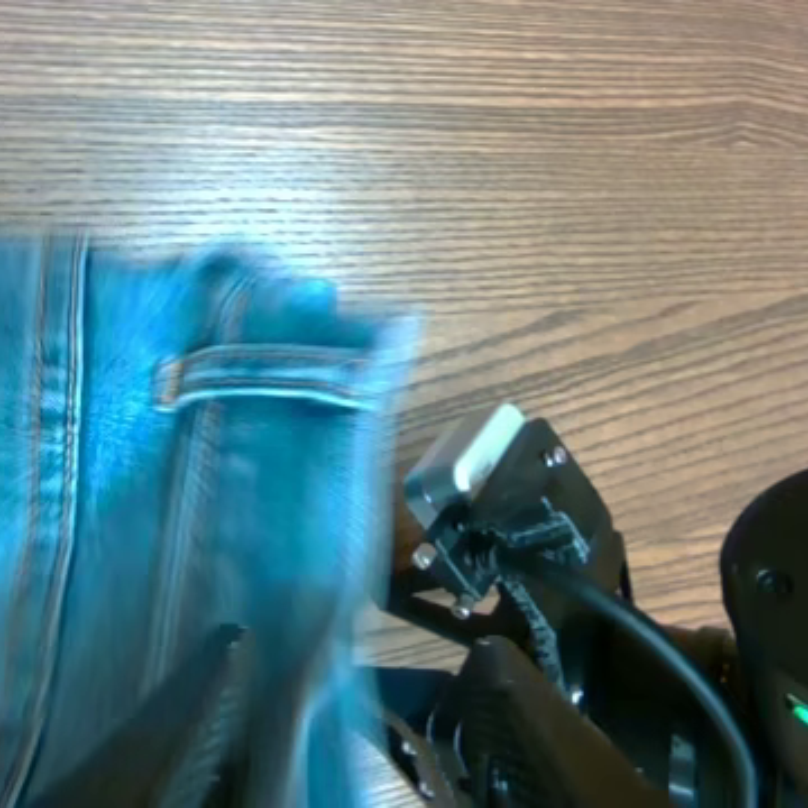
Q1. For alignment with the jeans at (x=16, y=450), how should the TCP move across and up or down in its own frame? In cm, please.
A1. 12.6 cm left, 5.8 cm down

